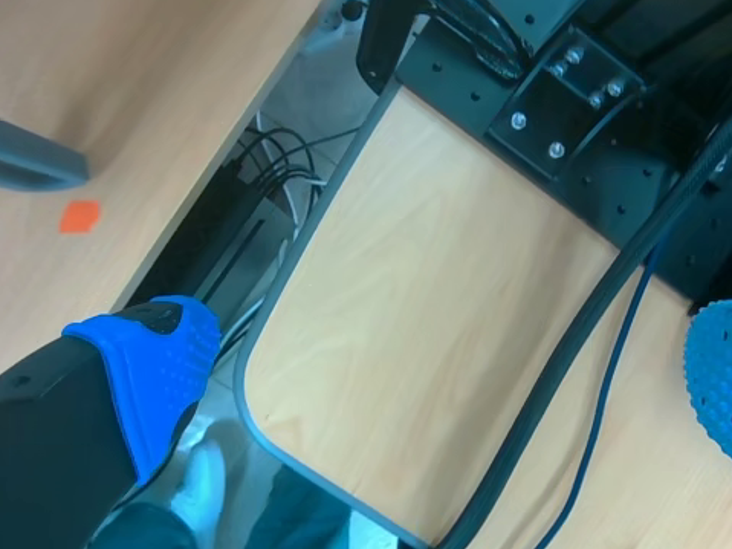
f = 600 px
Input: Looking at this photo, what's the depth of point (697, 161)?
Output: 337 mm
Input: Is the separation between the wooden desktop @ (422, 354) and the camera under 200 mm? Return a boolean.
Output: false
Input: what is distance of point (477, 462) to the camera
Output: 407 mm
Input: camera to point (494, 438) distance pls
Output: 410 mm
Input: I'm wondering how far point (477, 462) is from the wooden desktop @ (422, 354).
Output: 86 mm
